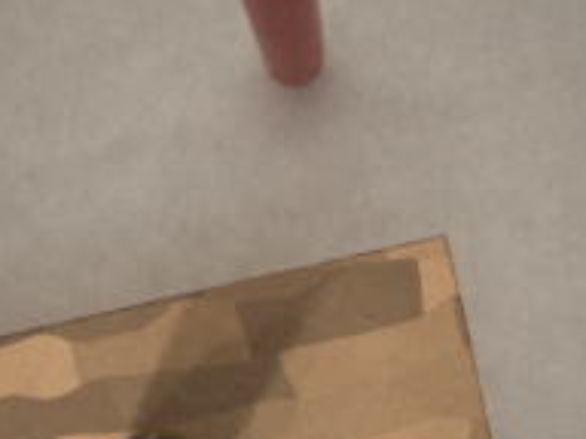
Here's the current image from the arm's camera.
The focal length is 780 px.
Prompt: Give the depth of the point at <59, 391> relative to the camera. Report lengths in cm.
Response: Somewhere near 41.5 centimetres.

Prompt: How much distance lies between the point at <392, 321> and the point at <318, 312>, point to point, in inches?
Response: roughly 1.5 inches

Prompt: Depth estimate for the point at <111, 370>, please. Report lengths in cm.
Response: Estimated at 41.4 centimetres.

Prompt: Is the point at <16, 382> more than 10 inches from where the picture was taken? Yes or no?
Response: yes

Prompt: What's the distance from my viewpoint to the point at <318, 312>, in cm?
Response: I'd estimate 40.8 centimetres.

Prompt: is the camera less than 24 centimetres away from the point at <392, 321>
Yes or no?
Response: no

